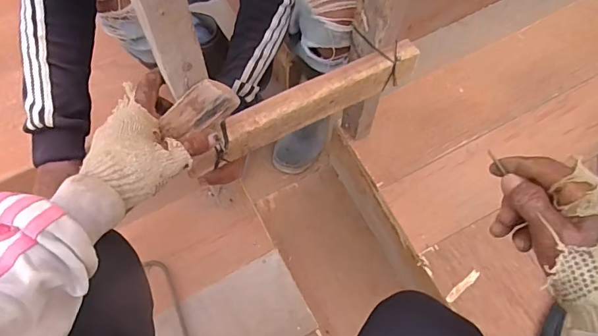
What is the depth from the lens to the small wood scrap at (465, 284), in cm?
71.9
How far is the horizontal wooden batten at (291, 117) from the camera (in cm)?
55.9
